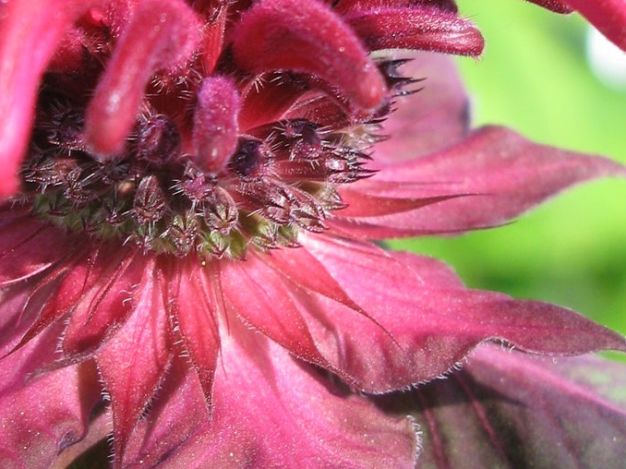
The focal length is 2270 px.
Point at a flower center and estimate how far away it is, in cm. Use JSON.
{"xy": [190, 195], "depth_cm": 10.4}
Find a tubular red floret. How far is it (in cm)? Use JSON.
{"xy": [33, 35], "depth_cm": 9.5}
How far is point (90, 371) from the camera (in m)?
0.108
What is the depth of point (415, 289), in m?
0.111
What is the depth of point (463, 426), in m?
0.110
